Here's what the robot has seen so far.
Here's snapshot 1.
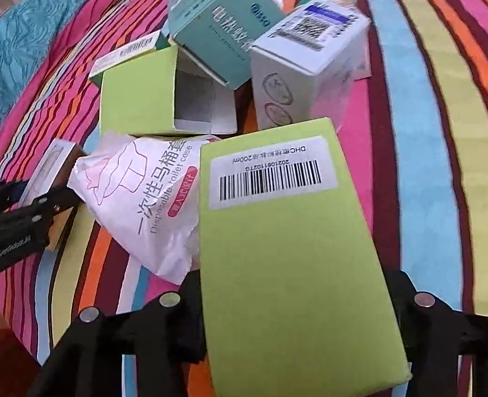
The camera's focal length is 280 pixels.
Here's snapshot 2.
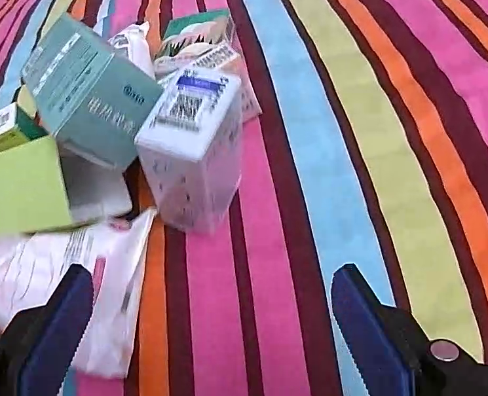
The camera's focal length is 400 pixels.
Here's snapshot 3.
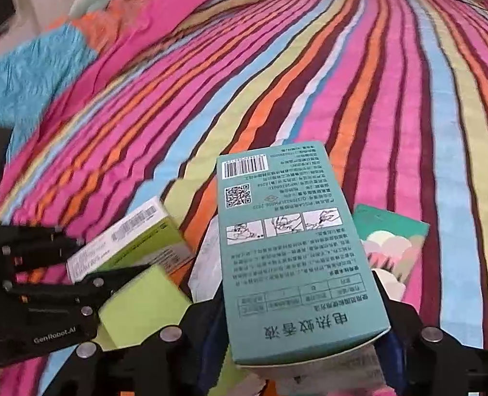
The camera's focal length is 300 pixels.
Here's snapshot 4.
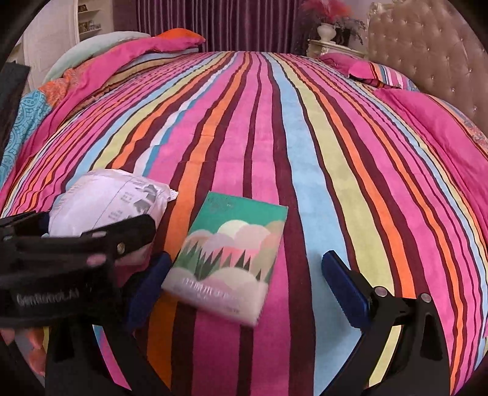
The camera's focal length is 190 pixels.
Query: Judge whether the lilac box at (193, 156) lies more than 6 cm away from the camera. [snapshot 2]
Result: yes
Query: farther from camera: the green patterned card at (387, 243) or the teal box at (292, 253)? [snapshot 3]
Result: the green patterned card
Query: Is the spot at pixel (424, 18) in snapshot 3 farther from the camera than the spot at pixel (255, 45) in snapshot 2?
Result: yes
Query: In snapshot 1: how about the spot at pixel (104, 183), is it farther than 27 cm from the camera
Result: no
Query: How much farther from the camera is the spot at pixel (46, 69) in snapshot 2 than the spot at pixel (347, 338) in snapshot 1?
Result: 12.2 cm
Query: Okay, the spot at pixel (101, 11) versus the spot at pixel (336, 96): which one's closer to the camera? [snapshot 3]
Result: the spot at pixel (336, 96)
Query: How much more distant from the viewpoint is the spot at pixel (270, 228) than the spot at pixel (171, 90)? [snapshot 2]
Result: approx. 4.7 cm
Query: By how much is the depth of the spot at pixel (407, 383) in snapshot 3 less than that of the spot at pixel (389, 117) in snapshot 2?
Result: 17.5 cm
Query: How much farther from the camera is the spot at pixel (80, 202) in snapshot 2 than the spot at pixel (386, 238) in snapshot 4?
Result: 7.4 cm
